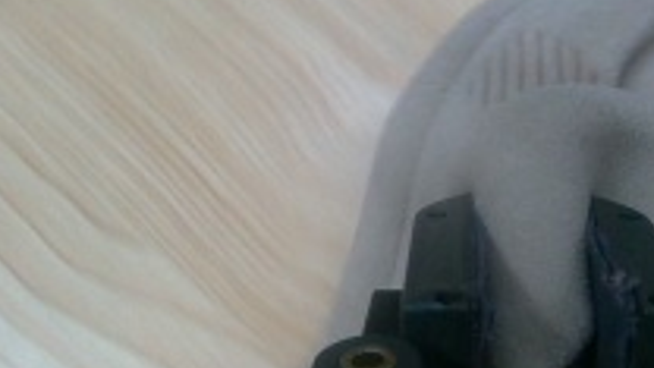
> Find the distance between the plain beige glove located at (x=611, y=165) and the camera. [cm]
10
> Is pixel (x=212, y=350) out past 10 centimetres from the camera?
yes
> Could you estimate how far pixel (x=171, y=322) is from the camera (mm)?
146
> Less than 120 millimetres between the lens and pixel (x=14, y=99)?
no
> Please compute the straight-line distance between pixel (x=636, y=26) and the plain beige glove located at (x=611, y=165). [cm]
3
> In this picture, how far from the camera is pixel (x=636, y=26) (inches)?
5
